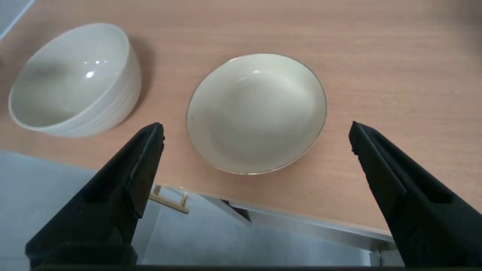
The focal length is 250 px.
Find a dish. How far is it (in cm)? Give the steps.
Location: (256, 113)
Edge pixels: (187, 114), (326, 114)
Size in the image = 326 − 187 = 139 px
Real size ≈ 14.3 cm
Depth = focal length × real size ÷ size in the image = 250 × 14.3 ÷ 139 = 25.7 cm
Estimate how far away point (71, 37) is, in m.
0.31
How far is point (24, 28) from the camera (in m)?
0.49
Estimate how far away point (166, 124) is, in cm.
29.3
